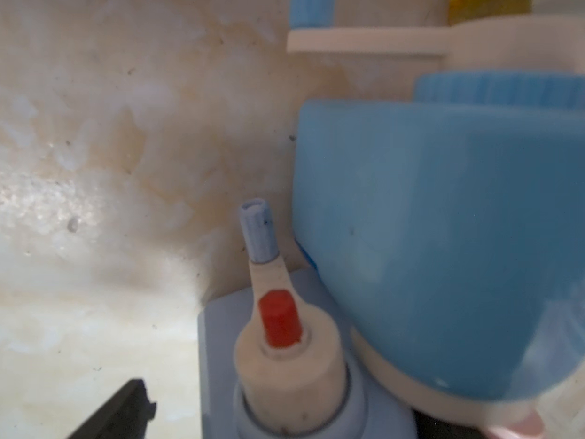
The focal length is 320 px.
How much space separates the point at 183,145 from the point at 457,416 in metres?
0.105

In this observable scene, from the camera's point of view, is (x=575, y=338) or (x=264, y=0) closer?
(x=575, y=338)

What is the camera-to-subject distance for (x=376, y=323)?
0.249ft

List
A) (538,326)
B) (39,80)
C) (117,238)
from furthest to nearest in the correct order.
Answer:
(117,238), (39,80), (538,326)

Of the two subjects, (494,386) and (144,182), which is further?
(144,182)

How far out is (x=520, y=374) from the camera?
0.067m

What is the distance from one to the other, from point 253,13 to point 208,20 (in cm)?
1.5

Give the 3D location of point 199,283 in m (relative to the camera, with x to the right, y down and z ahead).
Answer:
(-0.038, 0.025, 0.129)

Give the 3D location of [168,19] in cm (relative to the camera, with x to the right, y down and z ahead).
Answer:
(-3.8, -5.7, 9.5)

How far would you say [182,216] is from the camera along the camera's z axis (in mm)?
117

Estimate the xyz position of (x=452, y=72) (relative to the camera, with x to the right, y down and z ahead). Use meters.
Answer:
(0.031, -0.027, 0.064)

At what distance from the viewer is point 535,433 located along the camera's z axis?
0.373 ft

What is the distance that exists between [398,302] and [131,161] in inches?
3.64

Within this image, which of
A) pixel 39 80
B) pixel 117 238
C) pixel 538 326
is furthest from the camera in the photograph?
pixel 117 238

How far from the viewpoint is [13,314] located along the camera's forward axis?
110 millimetres

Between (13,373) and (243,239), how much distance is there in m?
0.102

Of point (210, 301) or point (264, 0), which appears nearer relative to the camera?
point (264, 0)

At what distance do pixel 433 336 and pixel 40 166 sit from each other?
12.0 centimetres

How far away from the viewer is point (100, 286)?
0.383 feet

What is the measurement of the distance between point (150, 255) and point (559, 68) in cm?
12.5

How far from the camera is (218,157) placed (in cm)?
11.4

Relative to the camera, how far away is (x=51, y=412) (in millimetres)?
128

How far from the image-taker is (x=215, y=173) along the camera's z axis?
0.380ft
